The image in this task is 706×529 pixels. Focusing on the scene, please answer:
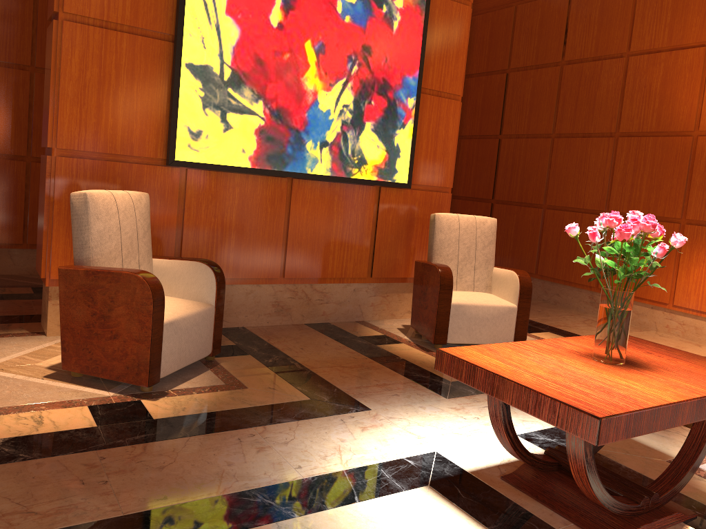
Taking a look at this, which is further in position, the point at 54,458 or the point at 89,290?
the point at 89,290

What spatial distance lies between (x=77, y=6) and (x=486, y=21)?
5.53 m

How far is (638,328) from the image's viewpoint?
5.87 metres

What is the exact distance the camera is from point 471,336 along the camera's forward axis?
4.41 meters

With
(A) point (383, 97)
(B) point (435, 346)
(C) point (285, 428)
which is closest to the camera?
(C) point (285, 428)

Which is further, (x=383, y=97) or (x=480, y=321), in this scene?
(x=383, y=97)

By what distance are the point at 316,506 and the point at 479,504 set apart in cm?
61

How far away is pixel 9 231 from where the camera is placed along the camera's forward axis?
552 centimetres

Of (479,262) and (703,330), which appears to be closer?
(479,262)

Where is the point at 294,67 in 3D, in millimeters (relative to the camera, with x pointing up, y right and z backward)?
(1234, -415, -4356)

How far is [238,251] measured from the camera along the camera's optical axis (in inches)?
172

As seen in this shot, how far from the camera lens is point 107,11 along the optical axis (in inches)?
146

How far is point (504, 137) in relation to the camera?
7.51m

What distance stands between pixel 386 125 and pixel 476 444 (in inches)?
109

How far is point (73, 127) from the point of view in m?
3.70

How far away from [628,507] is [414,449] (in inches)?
34.6

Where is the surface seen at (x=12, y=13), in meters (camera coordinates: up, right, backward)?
(1.97, -2.96, -5.31)

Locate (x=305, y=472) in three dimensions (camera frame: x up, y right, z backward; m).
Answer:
(-0.90, -0.18, -2.37)

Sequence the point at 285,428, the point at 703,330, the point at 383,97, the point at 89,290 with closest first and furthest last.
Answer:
the point at 285,428, the point at 89,290, the point at 383,97, the point at 703,330

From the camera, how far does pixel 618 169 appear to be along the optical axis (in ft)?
20.2

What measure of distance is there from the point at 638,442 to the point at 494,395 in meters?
1.38

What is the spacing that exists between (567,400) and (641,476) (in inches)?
42.8

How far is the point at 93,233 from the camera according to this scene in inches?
125
